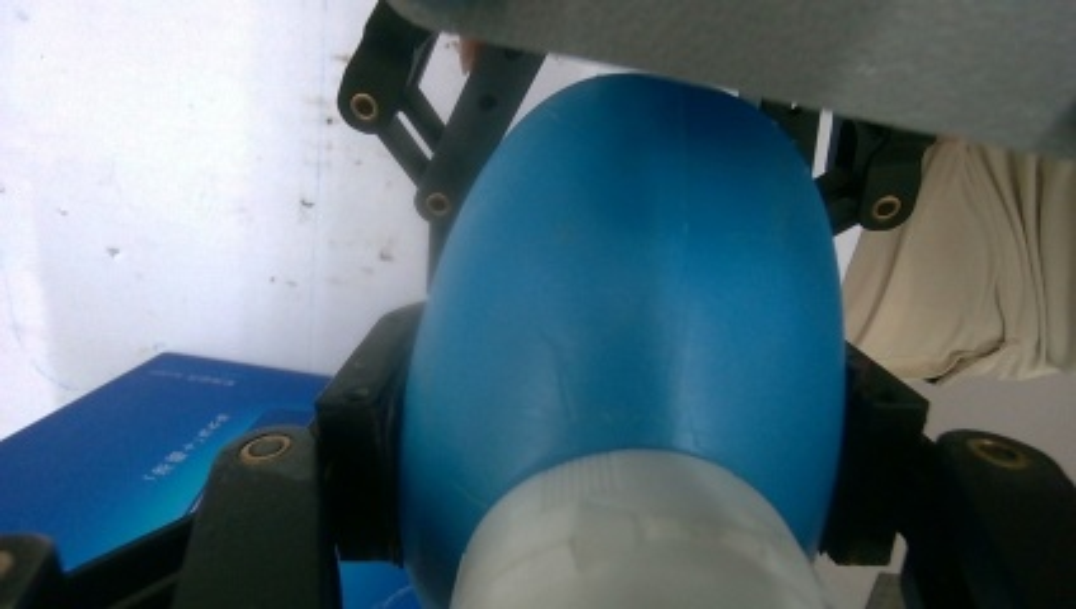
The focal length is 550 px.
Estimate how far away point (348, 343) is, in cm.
32.9
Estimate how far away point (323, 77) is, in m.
0.281
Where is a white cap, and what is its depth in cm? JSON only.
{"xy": [633, 529], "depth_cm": 5.2}
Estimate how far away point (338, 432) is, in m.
0.074
